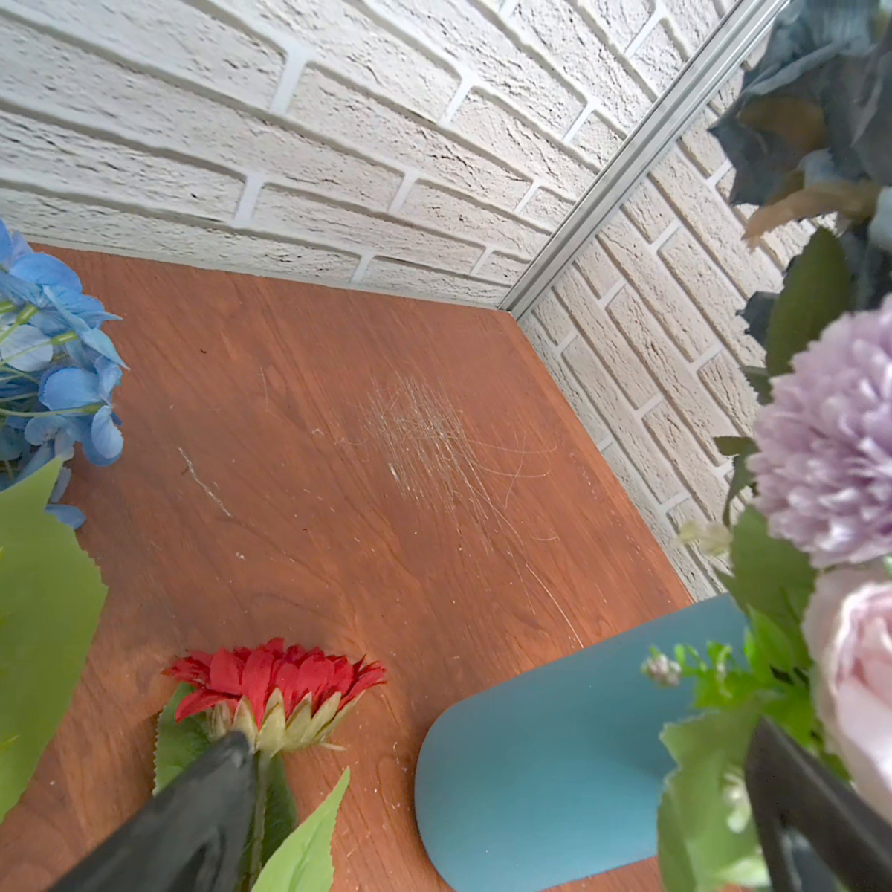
Operator: If a card slides sideways across the lens and the red flower seen at (279,692) is still visible after the vase is hidden, which side did the card come from, right or left?
Robot: Right.
Operator: To close the gap between the red flower seen at (279,692) and the vase by moving only the red flower seen at (279,692), which way should the arm slide it in the image, left or right?
Robot: Right.
